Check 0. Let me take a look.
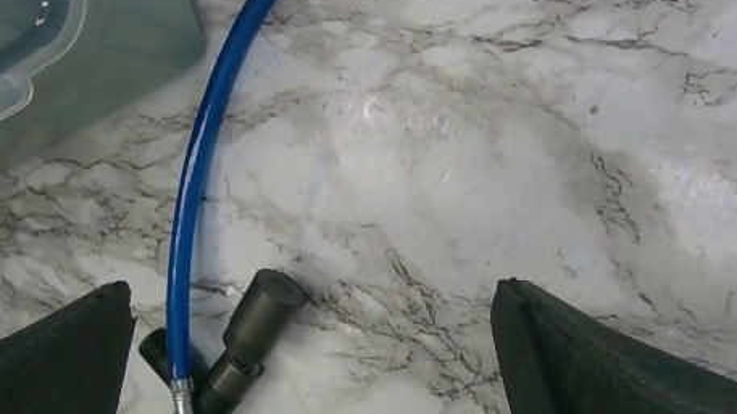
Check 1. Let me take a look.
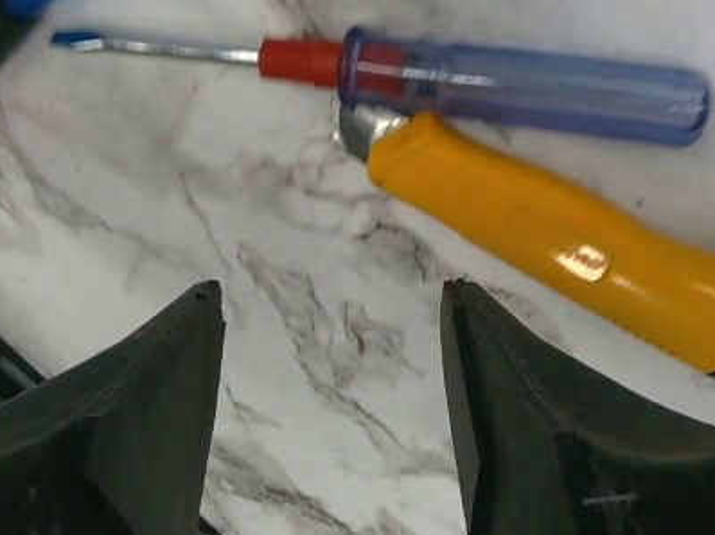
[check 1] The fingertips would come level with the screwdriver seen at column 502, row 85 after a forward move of 62 millimetres.
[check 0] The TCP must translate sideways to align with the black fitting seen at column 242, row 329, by 41 millimetres to the left.
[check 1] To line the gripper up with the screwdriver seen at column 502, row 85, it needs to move 43 millimetres to the right.
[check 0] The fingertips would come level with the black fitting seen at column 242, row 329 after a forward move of 74 millimetres.
